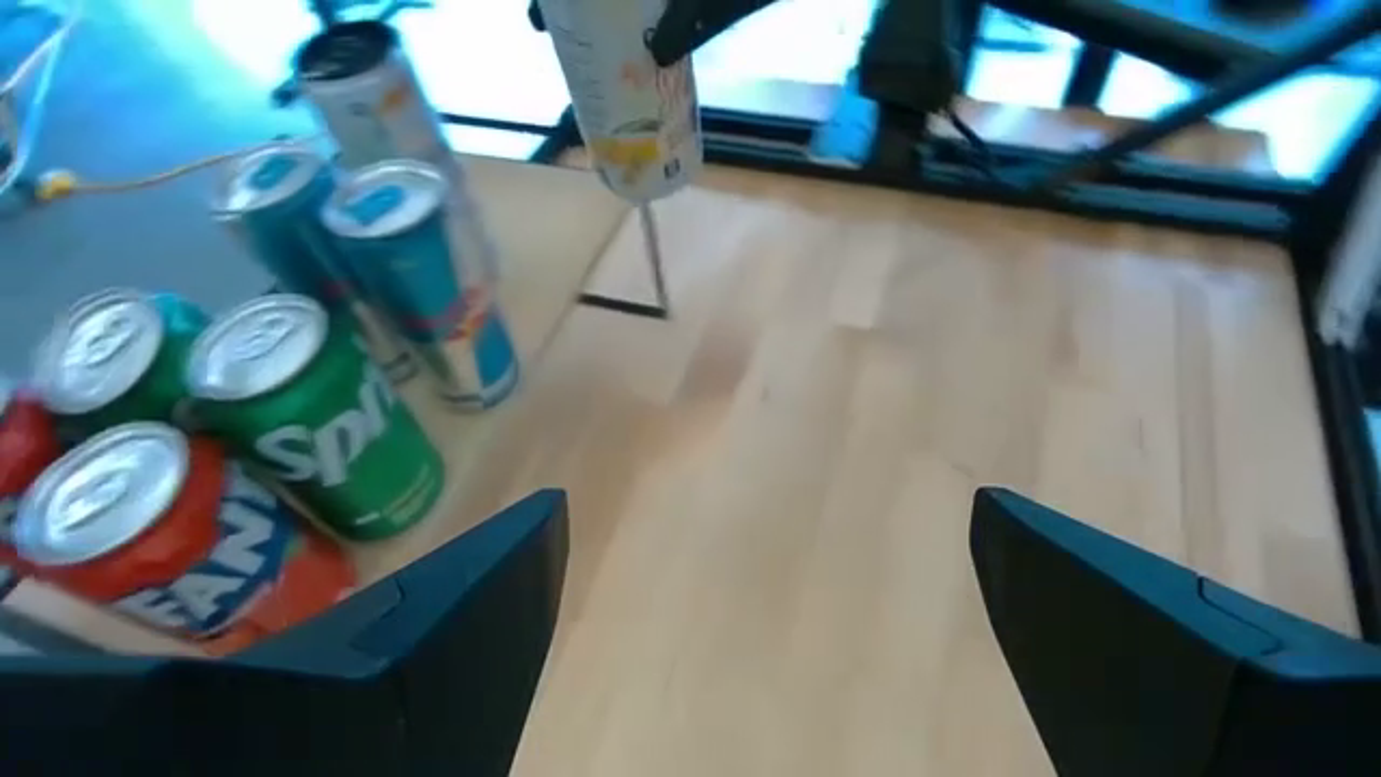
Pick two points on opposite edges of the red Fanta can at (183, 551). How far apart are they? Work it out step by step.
Actual size ~ 6.5 cm
Endpoints: (151, 625), (226, 455)
Size in pixels = sqrt((226 - 151)**2 + (625 - 455)**2) = 186 px
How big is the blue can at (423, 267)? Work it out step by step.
Actual size ~ 13.9 cm
Endpoints: (365, 166), (499, 400)
Size in pixels = sqrt((499 - 365)**2 + (400 - 166)**2) = 270 px
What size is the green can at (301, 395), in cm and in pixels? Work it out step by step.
Actual size ~ 12.8 cm
Endpoints: (211, 322), (434, 503)
Size in pixels = sqrt((434 - 211)**2 + (503 - 322)**2) = 287 px
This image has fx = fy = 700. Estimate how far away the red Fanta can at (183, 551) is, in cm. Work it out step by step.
Depth = focal length * actual size / size in pixels = 700 * 6.5 / 186 = 24.5 cm
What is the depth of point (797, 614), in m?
0.465
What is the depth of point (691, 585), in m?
0.484
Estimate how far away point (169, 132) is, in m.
2.546
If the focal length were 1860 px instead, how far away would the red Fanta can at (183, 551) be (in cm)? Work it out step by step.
Depth = focal length * actual size / size in pixels = 1860 * 6.5 / 186 = 65.0 cm
